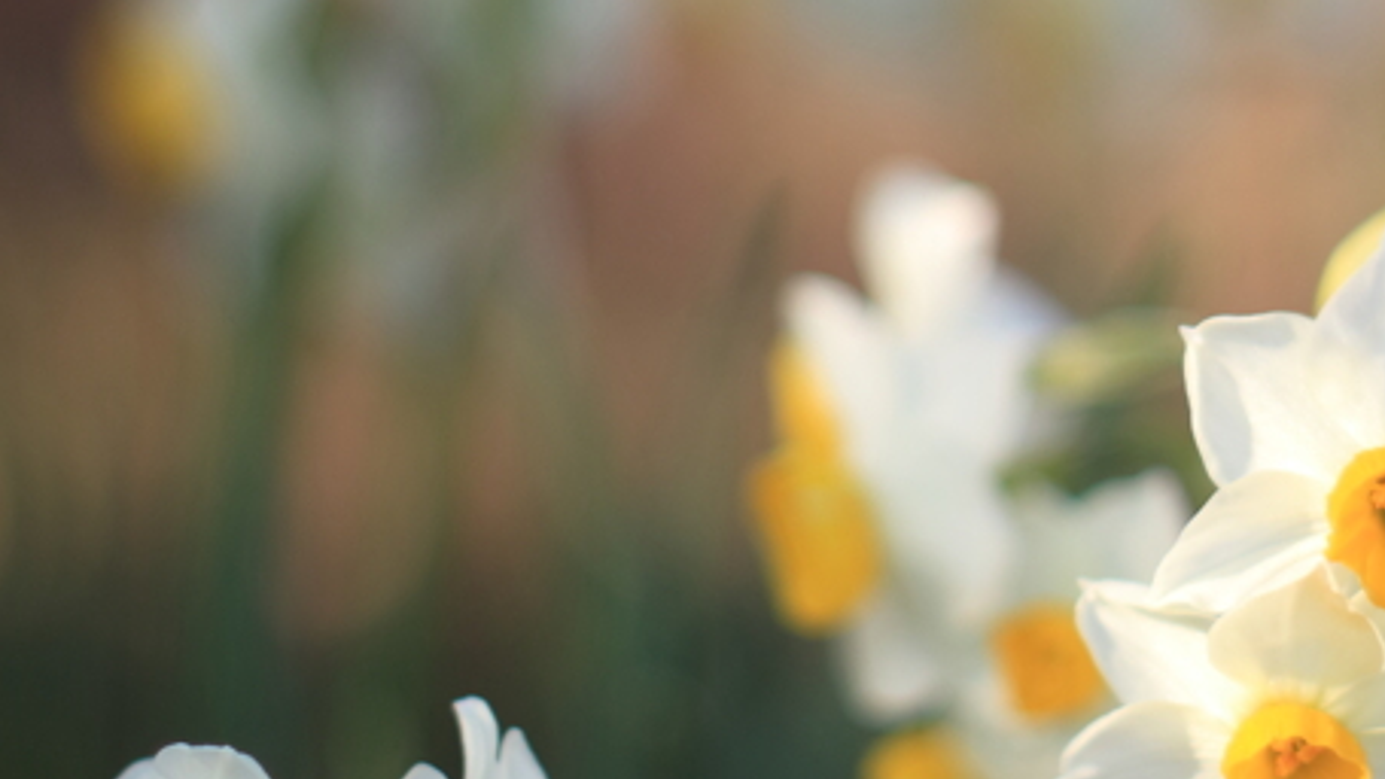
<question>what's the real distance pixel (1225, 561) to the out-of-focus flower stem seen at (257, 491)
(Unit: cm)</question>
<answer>15.0 cm</answer>
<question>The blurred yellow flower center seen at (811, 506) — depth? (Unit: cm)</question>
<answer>31.5 cm</answer>
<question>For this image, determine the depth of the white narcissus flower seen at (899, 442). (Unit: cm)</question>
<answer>31.2 cm</answer>
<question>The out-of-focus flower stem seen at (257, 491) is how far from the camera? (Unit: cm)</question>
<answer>40.0 cm</answer>
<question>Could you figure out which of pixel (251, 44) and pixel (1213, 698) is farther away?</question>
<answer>pixel (251, 44)</answer>
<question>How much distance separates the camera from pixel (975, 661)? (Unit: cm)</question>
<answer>31.2 cm</answer>
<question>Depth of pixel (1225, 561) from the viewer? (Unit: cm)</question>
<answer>27.6 cm</answer>
